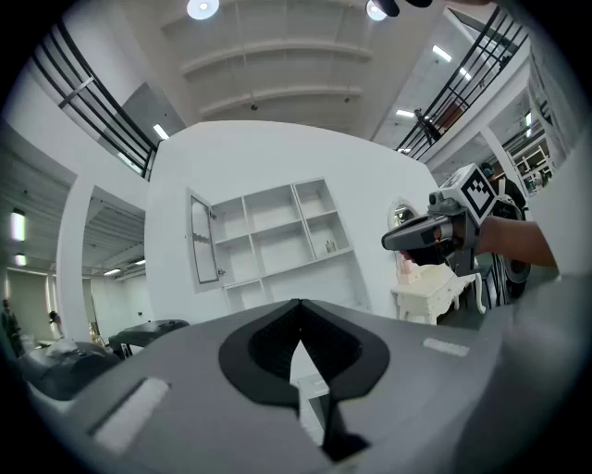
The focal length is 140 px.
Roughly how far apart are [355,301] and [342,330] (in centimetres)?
113.4

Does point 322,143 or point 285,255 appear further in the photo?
point 322,143

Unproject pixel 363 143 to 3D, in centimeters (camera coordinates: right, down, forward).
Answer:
(74.9, -105.9, 130.7)

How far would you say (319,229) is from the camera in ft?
3.50

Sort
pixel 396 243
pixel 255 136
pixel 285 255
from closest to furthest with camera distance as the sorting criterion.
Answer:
pixel 396 243 < pixel 285 255 < pixel 255 136

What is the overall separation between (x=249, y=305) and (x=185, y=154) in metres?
1.72

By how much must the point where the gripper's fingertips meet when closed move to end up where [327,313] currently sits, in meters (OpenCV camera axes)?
(0.013, -0.002, -0.024)

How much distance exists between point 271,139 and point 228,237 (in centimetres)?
105.6

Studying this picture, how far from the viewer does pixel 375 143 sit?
1.32 m

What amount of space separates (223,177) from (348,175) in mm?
1153

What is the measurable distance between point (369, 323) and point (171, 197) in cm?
169.7

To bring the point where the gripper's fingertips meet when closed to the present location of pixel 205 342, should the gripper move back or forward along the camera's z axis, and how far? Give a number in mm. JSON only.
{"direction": "back", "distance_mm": 57}

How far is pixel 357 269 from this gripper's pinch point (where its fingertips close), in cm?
88.2

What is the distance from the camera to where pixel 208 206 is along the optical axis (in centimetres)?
83.6

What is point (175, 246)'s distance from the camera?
101.3cm

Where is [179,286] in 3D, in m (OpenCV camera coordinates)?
(-1.000, 0.425, 0.957)

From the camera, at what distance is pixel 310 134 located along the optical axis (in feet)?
4.19

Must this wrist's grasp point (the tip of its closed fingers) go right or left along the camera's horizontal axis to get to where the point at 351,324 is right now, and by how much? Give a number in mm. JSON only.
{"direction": "right", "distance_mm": 23}

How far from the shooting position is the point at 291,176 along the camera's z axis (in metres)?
1.16

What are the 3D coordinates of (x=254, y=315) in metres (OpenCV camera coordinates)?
(-0.028, 0.052, 0.084)

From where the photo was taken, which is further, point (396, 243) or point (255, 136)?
point (255, 136)

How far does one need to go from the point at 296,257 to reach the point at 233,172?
3.109 ft

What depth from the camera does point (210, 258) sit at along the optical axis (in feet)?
2.39

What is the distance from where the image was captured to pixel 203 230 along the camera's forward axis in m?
0.73

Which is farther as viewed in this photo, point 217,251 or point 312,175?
point 312,175

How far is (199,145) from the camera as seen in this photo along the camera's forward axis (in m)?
1.21

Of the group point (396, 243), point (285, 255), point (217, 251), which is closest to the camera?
point (396, 243)
